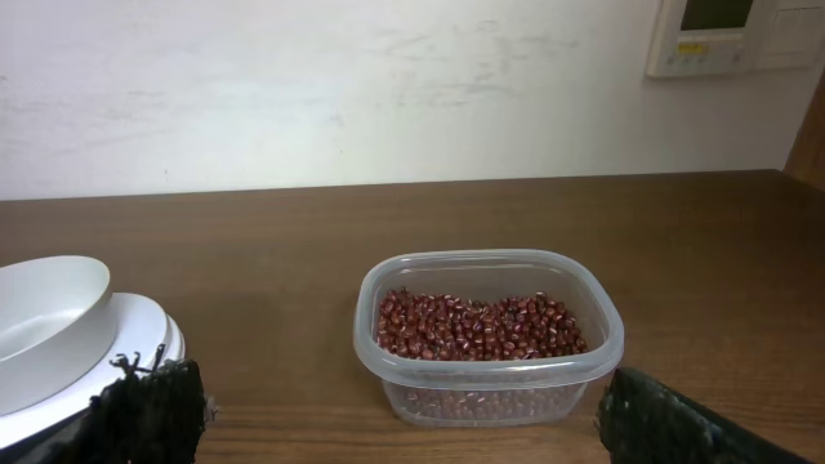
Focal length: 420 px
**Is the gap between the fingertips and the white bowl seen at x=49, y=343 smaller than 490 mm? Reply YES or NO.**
YES

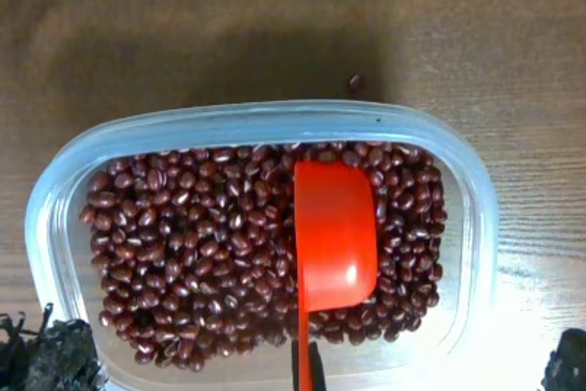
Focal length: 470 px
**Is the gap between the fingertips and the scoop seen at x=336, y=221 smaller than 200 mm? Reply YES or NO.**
YES

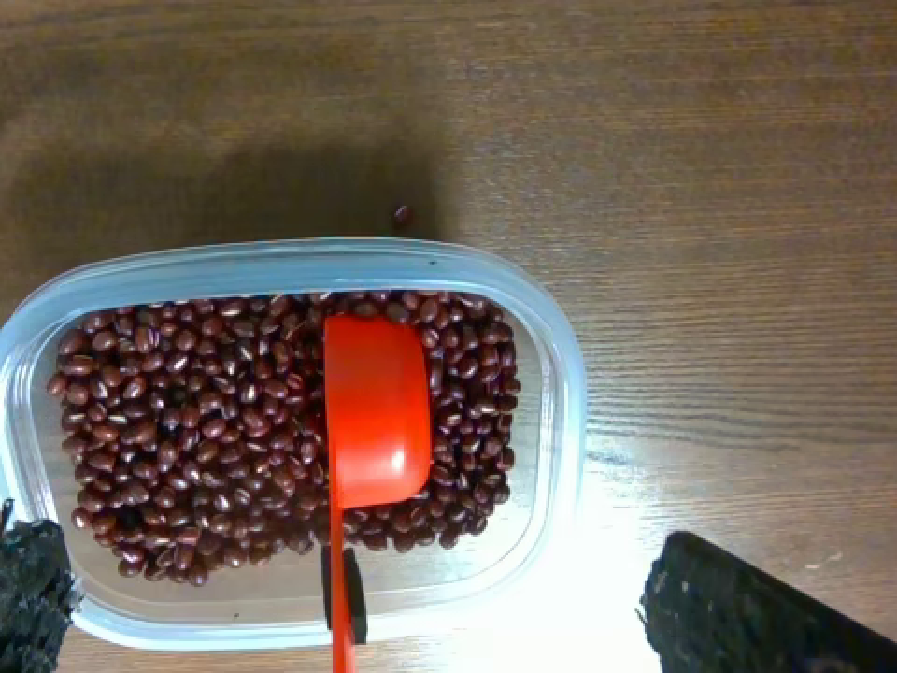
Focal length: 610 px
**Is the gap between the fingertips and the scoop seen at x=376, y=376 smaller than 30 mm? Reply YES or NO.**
NO

